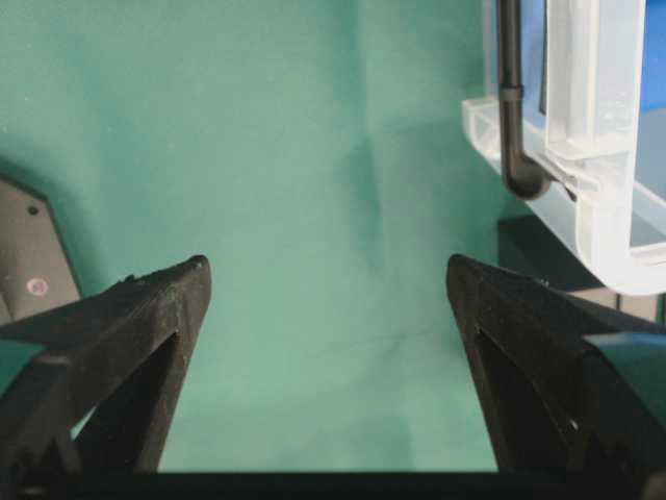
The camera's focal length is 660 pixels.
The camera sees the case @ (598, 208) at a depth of 9.0 in.
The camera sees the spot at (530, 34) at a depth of 11.2 in.
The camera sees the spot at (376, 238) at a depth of 16.1 in.
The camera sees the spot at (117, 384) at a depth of 4.4 in.
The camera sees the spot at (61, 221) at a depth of 14.9 in.
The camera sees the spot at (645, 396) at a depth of 3.5 in.
